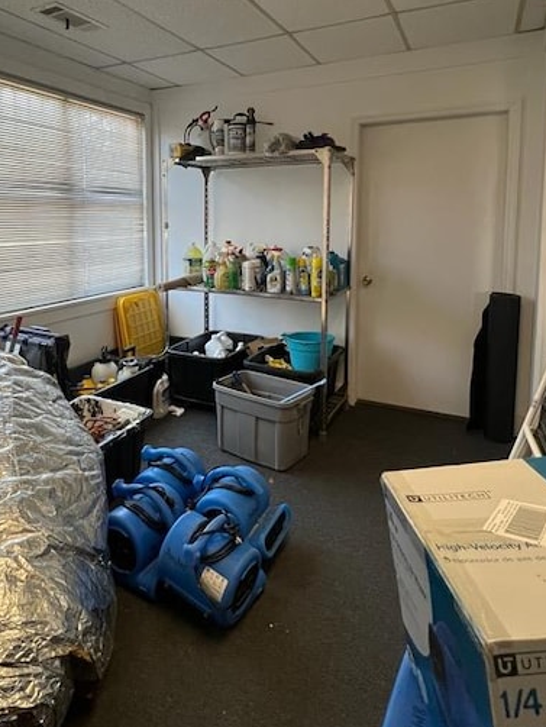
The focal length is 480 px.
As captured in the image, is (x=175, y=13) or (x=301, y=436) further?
(x=301, y=436)

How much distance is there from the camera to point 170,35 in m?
2.52

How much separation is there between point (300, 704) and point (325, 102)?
3327 mm

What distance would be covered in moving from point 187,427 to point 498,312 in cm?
208

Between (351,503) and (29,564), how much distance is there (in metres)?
1.67

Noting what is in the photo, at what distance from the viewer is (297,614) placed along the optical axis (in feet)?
6.62

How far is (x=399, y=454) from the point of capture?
320 cm

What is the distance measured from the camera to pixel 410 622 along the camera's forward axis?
0.77m

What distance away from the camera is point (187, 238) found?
13.1 feet

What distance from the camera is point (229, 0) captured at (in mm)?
2111

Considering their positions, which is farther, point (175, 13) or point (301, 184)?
point (301, 184)

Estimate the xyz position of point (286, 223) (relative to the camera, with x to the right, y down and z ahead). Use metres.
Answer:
(0.09, -1.11, 3.66)

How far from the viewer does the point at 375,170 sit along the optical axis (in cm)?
342

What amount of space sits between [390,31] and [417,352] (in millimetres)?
2144

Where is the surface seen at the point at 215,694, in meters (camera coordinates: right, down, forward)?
(-0.20, 0.97, 1.70)

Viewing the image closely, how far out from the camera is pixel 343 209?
3.48 m

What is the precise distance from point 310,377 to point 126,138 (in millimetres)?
2429

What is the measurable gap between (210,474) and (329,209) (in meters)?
1.97

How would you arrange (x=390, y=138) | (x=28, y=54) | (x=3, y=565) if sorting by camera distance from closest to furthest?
1. (x=3, y=565)
2. (x=28, y=54)
3. (x=390, y=138)

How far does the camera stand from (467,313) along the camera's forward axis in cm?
348

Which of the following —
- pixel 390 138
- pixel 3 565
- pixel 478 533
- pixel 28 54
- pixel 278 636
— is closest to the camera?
pixel 478 533

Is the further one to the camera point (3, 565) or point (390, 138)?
point (390, 138)

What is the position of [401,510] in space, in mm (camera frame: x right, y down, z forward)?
(152, 170, 681)
